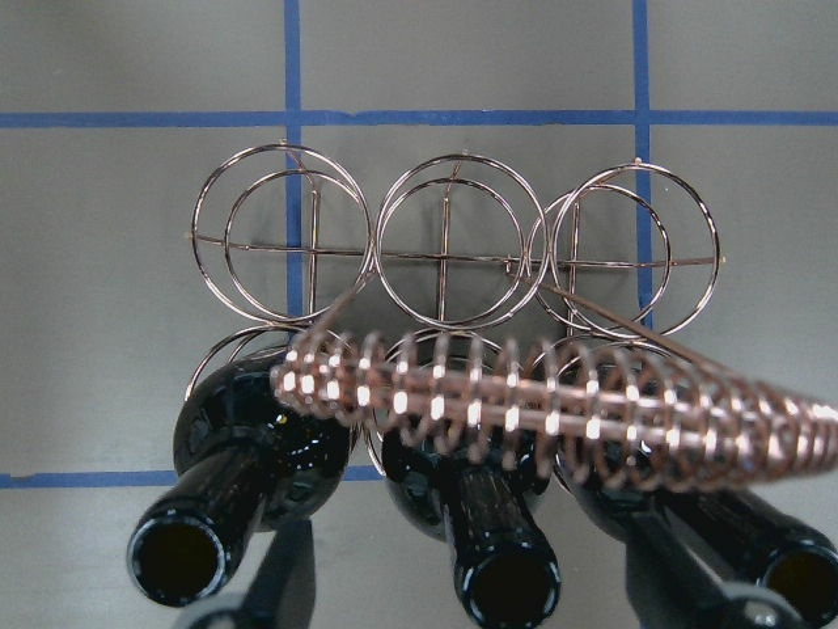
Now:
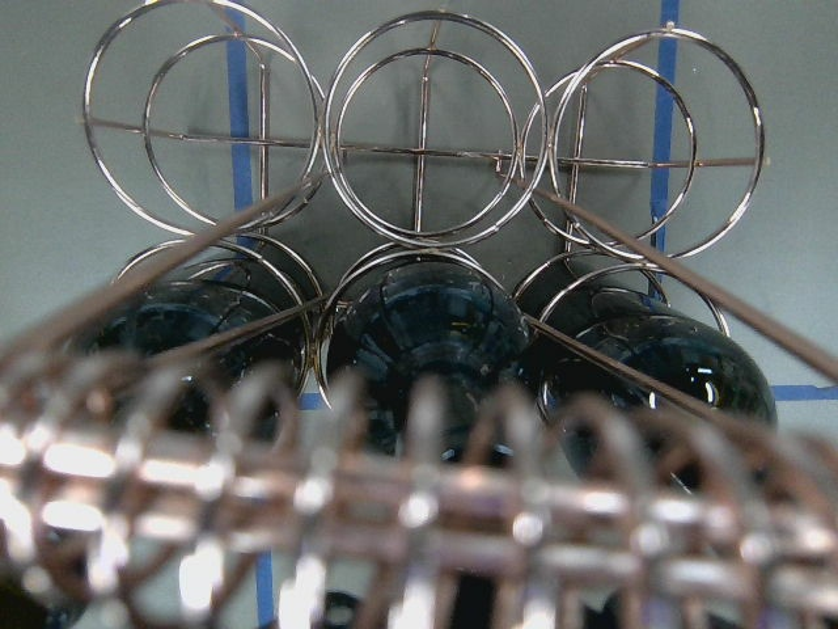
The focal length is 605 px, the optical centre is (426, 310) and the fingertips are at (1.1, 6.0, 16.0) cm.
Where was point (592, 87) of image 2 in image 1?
[583, 205]
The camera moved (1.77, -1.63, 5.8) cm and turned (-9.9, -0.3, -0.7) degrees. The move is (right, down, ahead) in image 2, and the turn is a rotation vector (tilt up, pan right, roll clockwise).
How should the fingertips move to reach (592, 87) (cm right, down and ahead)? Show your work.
Match in image 1: (583, 205)
Lens distortion: small
With the camera's turn undone = (583, 205) rotated by (9.9, 0.3, 0.7) degrees = (596, 95)
Disparity in y = 95 - 87 = 8 px, too small to triangulate
Depth by eye ≈ 33.7 cm
Right of the camera = (x - centre x) × depth / focal length = (592 - 426) × 33.7 / 605 = 9.2 cm
Down from the camera = (y - centre y) × depth / focal length = (87 - 310) × 33.7 / 605 = -12.4 cm
Offset = (right, down, depth) - fingertips = (9.2, -12.4, 33.7) - (1.1, 6.0, 16.0) = (8.1, -18.4, 17.7) cm
Between the fingers? no
